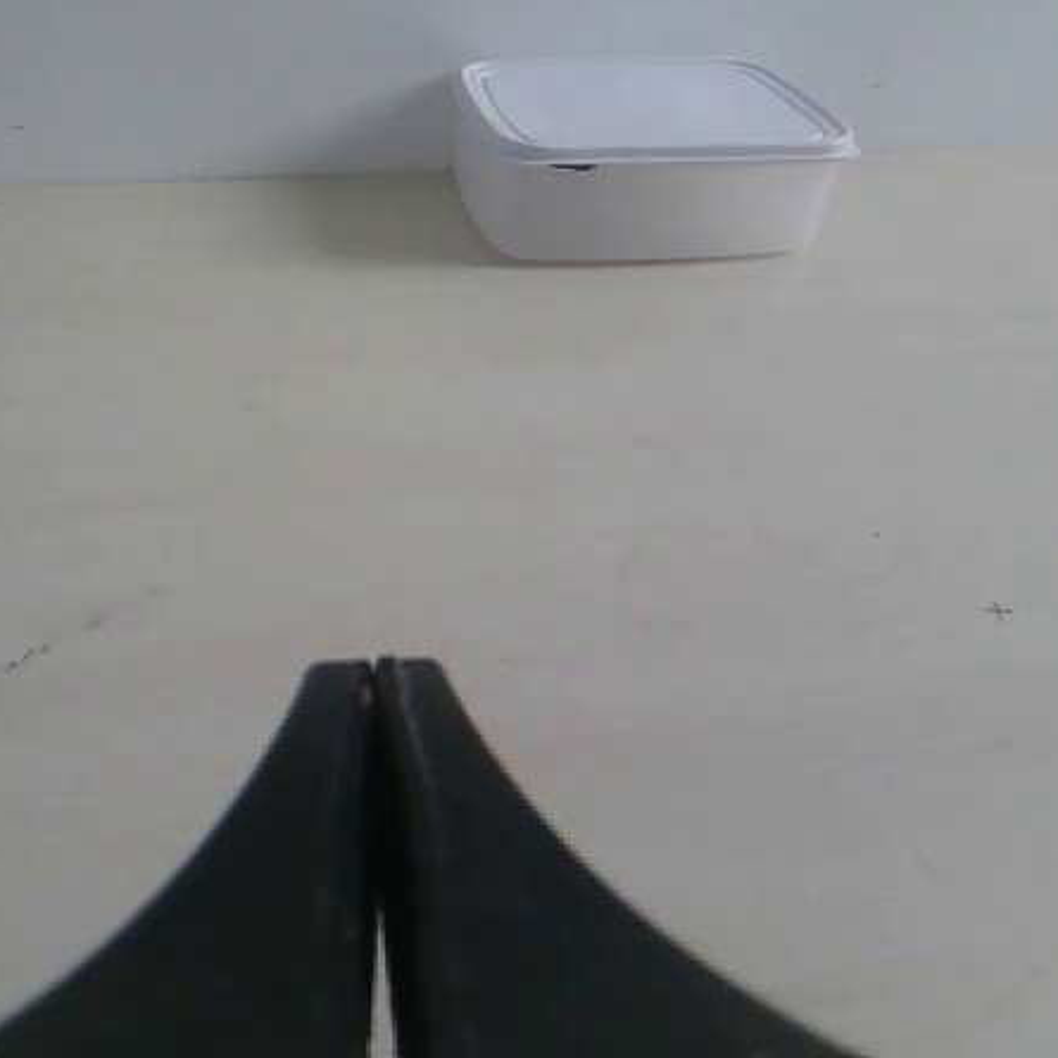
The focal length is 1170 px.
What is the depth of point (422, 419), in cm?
47.2
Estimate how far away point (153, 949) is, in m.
0.069
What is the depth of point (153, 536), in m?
0.407
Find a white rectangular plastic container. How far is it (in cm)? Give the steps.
Pixel: (590, 160)
Edges: (457, 160), (842, 160)
Size in pixels = 842 - 457 = 385 px
Real size: about 18.8 cm
Depth = focal length * real size / size in pixels = 1170 * 18.8 / 385 = 57.1 cm
